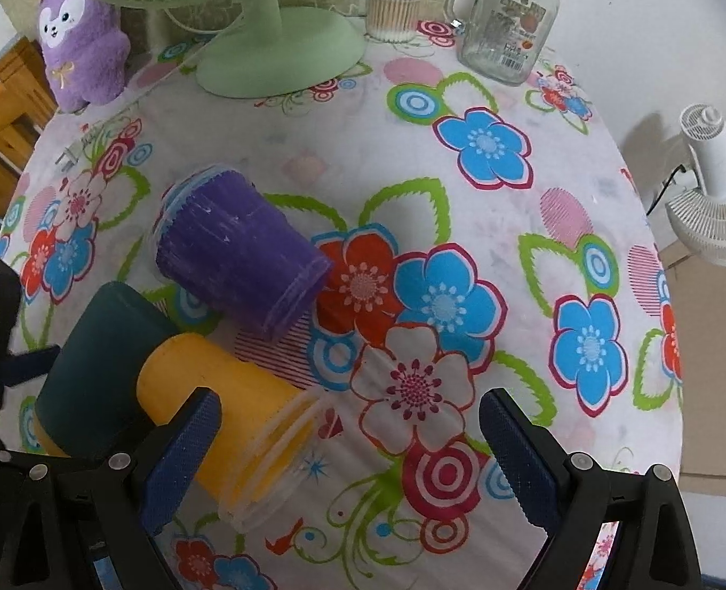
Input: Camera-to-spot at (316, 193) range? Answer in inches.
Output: 8.3 inches
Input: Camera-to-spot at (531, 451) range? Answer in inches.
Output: 3.0 inches
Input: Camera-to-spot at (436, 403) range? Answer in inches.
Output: 6.9 inches
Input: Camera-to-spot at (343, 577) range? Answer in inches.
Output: 5.5 inches
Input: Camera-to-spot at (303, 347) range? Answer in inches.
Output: 7.1 inches
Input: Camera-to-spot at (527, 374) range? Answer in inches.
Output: 7.1 inches
